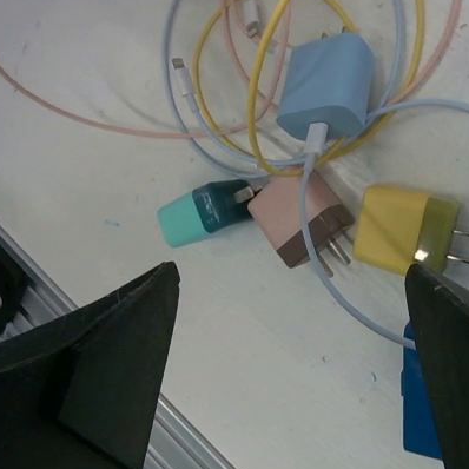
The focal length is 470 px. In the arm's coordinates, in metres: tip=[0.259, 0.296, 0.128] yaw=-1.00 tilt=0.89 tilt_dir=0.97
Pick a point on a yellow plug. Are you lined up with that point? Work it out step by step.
Yellow plug: at (405, 226)
Where the gripper would land if lowered straight down: (371, 242)
Error right in the picture ~ 0.016 m
Error up in the picture ~ 0.009 m
Picture right, in the arm's axes = (cos(yaw), sin(yaw)) = (cos(-1.00), sin(-1.00)) = (0.540, -0.841)
Picture up, in the arm's axes = (-sin(yaw), cos(yaw)) = (0.841, 0.540)
Move = error right * picture right + error up * picture up = 0.016 * (0.540, -0.841) + 0.009 * (0.841, 0.540) = (0.016, -0.009) m
Target = tip + move = (0.259, 0.296) + (0.016, -0.009) = (0.275, 0.287) m
Length of the move = sqrt(0.016**2 + (-0.009)**2) = 0.018 m
Lined up (within 0.02 m)? 0.018 < 0.02, so yes
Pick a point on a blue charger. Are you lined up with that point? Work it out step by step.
Blue charger: at (418, 429)
Where the gripper would land if lowered straight down: (371, 242)
Error right in the picture ~ 0.030 m
Error up in the picture ~ -0.077 m
Picture right, in the arm's axes = (cos(yaw), sin(yaw)) = (cos(-1.00), sin(-1.00)) = (0.540, -0.841)
Picture up, in the arm's axes = (-sin(yaw), cos(yaw)) = (0.841, 0.540)
Move = error right * picture right + error up * picture up = 0.030 * (0.540, -0.841) + (-0.077) * (0.841, 0.540) = (-0.049, -0.067) m
Target = tip + move = (0.259, 0.296) + (-0.049, -0.067) = (0.210, 0.229) m
Length of the move = sqrt((-0.049)**2 + (-0.067)**2) = 0.083 m
Lined up (within 0.02 m)? 0.083 >= 0.02, so no
